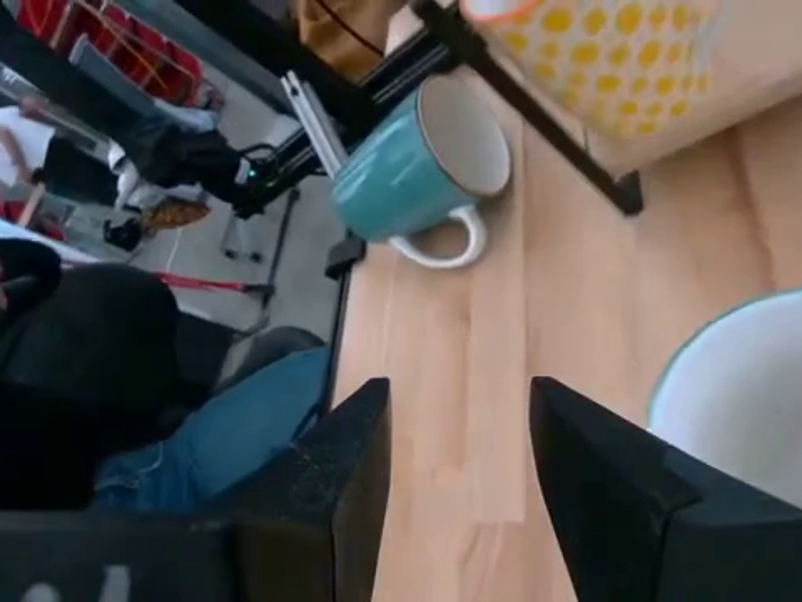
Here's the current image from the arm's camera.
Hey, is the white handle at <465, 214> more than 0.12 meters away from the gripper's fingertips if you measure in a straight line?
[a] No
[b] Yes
[b]
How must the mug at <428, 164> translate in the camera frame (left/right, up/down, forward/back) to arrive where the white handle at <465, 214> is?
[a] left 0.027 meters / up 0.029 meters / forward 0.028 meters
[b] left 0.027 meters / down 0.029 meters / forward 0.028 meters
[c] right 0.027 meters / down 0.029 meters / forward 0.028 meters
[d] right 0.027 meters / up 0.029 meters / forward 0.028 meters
[c]
